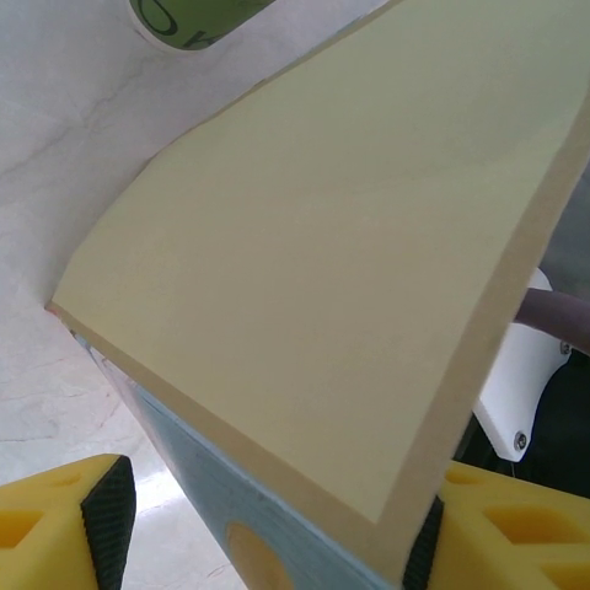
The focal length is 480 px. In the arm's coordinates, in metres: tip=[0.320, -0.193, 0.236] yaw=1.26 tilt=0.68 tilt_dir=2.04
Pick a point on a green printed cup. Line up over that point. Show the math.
Green printed cup: pixel (186, 25)
Where the gripper would land: (73, 359)
Offset right in the picture ≈ 0.050 m
Offset up in the picture ≈ 0.183 m
Picture right, in the arm's axes = (cos(yaw), sin(yaw)) = (cos(1.26), sin(1.26)) = (0.306, 0.952)
Picture up, in the arm's axes = (-sin(yaw), cos(yaw)) = (-0.952, 0.306)
Move = offset right * picture right + offset up * picture up = 0.050 * (0.306, 0.952) + 0.183 * (-0.952, 0.306) = (-0.159, 0.104) m
Goal = tip + move = (0.320, -0.193) + (-0.159, 0.104) = (0.161, -0.089) m
Distance to move = sqrt((-0.159)^2 + 0.104^2) = 0.190 m
Lined up before moving (within 0.02 m)? 0.190 >= 0.02, so no
